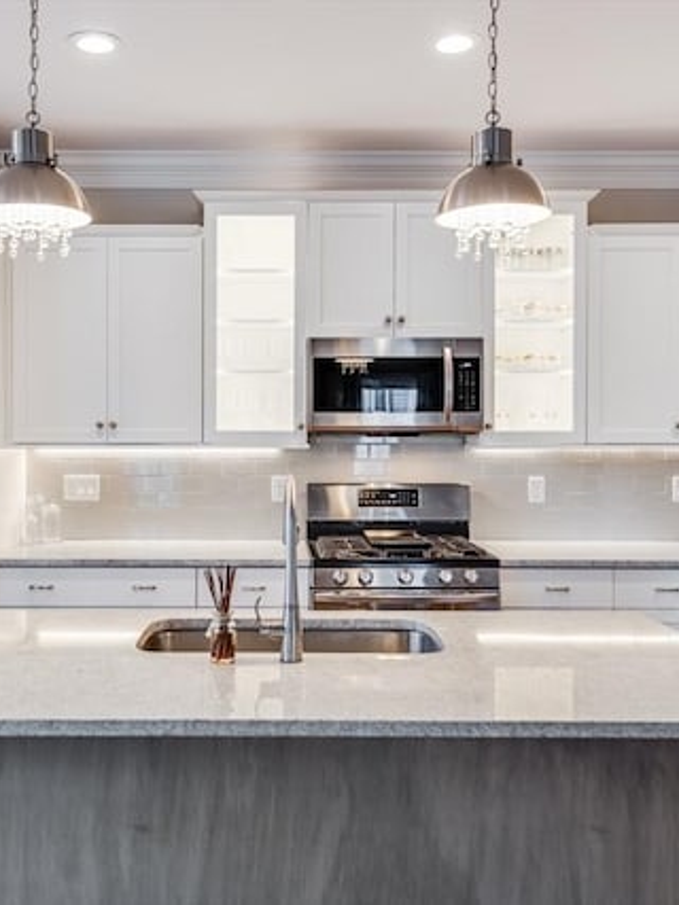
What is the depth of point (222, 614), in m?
2.068
